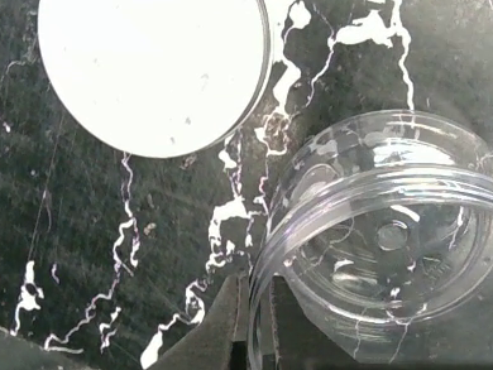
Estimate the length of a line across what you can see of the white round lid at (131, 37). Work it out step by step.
True span ≈ 8.2 cm
Opposite edges: (41, 53), (264, 14)
Apparent span = sqrt((264 - 41)^2 + (53 - 14)^2) = 226 px
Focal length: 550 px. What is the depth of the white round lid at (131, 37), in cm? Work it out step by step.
Depth = focal length * true span / apparent span = 550 * 8.2 / 226 = 20.0 cm
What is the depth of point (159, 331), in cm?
24.9
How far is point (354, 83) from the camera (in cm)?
19.4
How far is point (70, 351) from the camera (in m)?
0.263
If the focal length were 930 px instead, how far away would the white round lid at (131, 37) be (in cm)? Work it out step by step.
Depth = focal length * true span / apparent span = 930 * 8.2 / 226 = 33.7 cm
